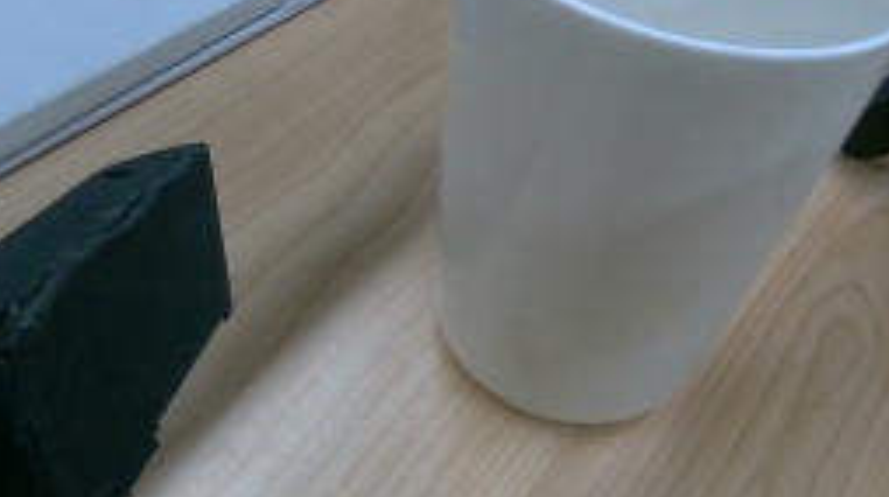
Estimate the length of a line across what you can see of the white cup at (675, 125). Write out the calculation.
True span ≈ 6.3 cm
Edge pixels: (446, 113), (845, 135)
Apparent span = √((845 − 446)² + (135 − 113)²) = 400 px
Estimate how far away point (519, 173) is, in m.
0.120
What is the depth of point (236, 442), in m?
0.154
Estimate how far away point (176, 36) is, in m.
0.218
